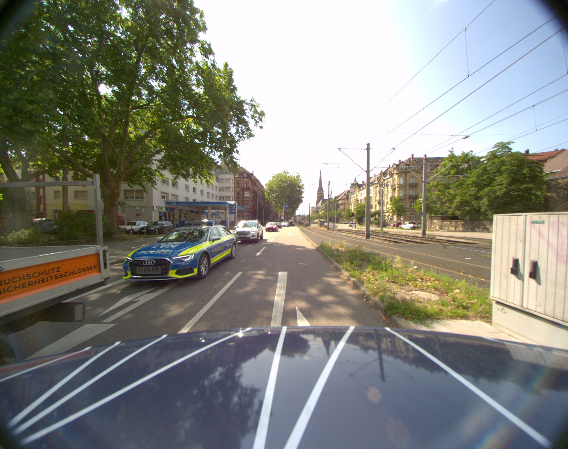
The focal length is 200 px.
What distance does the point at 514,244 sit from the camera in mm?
2252

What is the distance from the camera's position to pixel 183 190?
42399mm

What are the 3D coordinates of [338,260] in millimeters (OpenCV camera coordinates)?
(2102, 1302, 7815)

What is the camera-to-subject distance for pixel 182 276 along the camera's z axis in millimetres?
4708

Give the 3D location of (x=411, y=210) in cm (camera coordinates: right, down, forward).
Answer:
(3747, -472, 5900)

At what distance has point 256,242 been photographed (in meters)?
14.4

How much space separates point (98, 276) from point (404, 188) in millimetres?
68613

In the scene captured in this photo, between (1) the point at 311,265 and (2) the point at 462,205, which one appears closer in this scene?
(1) the point at 311,265

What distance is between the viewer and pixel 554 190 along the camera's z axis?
83.1 ft

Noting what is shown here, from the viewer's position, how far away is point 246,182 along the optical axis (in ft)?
217

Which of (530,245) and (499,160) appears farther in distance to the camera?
(499,160)

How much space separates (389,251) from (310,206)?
51487 millimetres

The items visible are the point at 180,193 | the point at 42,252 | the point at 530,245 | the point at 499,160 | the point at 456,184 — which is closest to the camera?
the point at 530,245

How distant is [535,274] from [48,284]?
4812 millimetres

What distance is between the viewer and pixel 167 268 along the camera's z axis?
467 centimetres

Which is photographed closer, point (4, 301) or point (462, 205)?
point (4, 301)

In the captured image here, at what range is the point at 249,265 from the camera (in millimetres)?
7551

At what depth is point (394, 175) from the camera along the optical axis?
2475 inches

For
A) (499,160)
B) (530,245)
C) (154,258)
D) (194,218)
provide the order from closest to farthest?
1. (530,245)
2. (154,258)
3. (499,160)
4. (194,218)

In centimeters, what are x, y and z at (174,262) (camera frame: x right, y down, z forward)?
(-260, 84, 471)

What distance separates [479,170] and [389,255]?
32.5 meters

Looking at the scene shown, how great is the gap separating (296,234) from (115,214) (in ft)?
54.5

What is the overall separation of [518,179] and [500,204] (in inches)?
205
